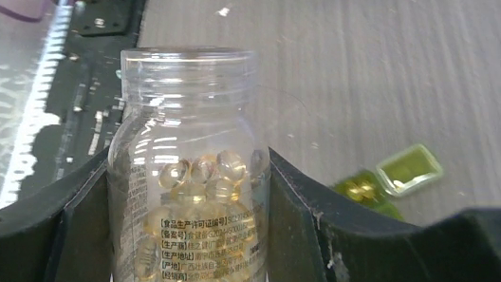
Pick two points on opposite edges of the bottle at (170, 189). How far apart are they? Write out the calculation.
Real size ≈ 4.6 cm
Edges: (109, 189), (269, 189)
Size in the image = 269 - 109 = 160 px
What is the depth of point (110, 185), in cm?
10.8
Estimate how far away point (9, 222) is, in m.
0.073
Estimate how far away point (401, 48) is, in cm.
34.5
